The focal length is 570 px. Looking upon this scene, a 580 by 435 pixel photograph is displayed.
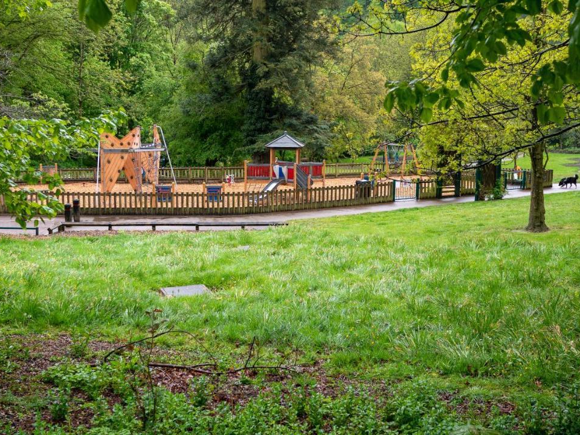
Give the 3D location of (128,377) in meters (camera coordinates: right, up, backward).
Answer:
(-1.47, -1.45, -5.09)

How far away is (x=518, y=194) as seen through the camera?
30366 millimetres

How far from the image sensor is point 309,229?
15951mm

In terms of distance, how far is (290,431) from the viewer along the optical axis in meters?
4.16

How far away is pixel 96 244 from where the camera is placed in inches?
543

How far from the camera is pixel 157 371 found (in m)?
5.43

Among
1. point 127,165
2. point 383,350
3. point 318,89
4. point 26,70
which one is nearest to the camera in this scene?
point 383,350

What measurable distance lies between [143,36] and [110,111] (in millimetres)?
49963

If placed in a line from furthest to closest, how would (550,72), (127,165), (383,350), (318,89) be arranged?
1. (318,89)
2. (127,165)
3. (383,350)
4. (550,72)

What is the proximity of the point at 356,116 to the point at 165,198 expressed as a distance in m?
23.6

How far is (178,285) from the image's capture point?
9538 mm

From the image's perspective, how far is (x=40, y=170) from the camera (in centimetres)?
688

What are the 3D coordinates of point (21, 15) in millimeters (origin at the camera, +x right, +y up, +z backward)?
(-3537, 2664, -7289)

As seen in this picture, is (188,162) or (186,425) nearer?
(186,425)

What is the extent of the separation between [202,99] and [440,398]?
34174mm

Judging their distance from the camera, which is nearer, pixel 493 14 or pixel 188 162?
pixel 493 14

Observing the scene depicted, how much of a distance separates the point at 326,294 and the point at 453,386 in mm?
3400

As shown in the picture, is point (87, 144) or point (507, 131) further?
point (507, 131)

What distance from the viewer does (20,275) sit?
8795 millimetres

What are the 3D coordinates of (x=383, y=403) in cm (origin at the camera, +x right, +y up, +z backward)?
(79, -157, -485)

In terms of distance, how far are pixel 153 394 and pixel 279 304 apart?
360 centimetres

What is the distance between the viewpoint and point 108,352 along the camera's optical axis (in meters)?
5.73

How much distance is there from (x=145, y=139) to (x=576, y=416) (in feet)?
155
